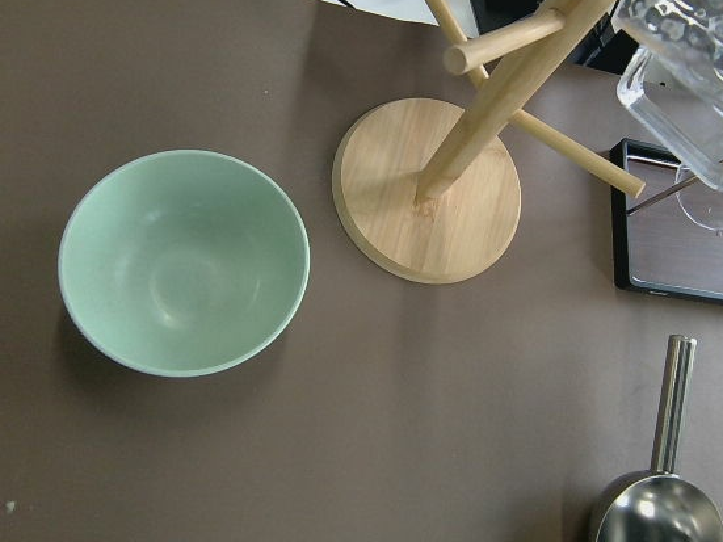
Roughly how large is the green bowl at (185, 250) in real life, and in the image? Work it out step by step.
Physical size ≈ 13.2 cm
Edges: (184, 150), (184, 375)
Size in the image = 375 - 150 = 225 px
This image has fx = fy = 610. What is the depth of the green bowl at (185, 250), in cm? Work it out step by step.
Distance from the camera = focal length · physical size / size in the image = 610 · 13.2 / 225 = 35.8 cm
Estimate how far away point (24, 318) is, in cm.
36.1
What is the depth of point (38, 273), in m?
0.371
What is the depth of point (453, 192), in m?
0.461
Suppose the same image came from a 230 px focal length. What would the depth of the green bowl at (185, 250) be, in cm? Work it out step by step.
Distance from the camera = focal length · physical size / size in the image = 230 · 13.2 / 225 = 13.5 cm
